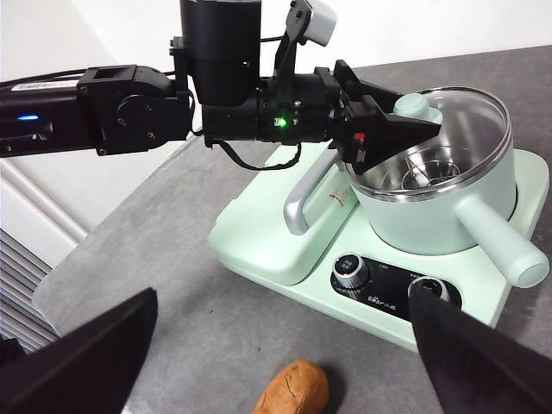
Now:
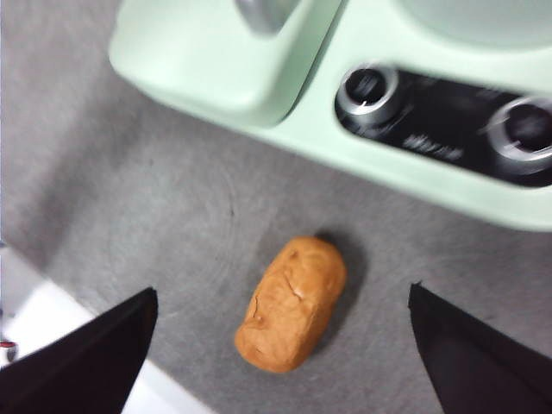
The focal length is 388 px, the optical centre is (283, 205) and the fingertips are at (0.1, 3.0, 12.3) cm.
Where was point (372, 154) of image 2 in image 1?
[349, 305]
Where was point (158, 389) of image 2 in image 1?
out of view
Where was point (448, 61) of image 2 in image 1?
[391, 256]
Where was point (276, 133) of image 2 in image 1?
[295, 289]
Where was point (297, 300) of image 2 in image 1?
[291, 396]
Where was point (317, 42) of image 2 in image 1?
[326, 242]
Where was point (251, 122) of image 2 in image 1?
[281, 282]
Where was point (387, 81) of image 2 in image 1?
[358, 262]
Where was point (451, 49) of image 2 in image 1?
[394, 251]
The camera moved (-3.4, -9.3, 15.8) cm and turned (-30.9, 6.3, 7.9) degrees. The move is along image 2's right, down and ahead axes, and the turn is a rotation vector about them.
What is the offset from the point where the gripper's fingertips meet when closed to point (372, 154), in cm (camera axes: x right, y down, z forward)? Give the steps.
Match in image 1: (349, 305)
Lens distortion: small
With the camera's turn undone = (349, 305) rotated by (30.9, -6.3, -7.9) degrees = (304, 84)
Disparity in y = 84 - 154 = -70 px
Pixels from centre = 84 - 205 = -121 px
Depth = (focal length * move down - pixels from centre * move ahead) / disparity = (388 * (-9.3) - (-121) * 15.8) / (-70) = (-3608.4 - (-1911.8)) / (-70) = -1696.6 / (-70) = 24.2 cm
Right of the camera = (x - centre x) * depth / focal length = (372 - 283) * 24.2 / 388 = 5.6 cm
Down from the camera = (y - centre y) * depth / focal length = (154 - 205) * 24.2 / 388 = -3.2 cm
Offset = (right, down, depth) - fingertips = (5.6, -3.2, 24.2) - (0.1, 3.0, 12.3) = (5.5, -6.2, 11.9) cm
Is that point where the fingertips would close? no
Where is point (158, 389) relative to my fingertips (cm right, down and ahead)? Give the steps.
Match in image 1: out of view, so can't triangulate
Depth ≈ 32.4 cm
Right of the camera ≈ -10.3 cm
Down from the camera ≈ 15.2 cm
Offset = (right, down, depth) - fingertips = (-10.3, 15.2, 32.4) - (0.1, 3.0, 12.3) = (-10.4, 12.2, 20.1) cm
Is that point where the fingertips would close? no
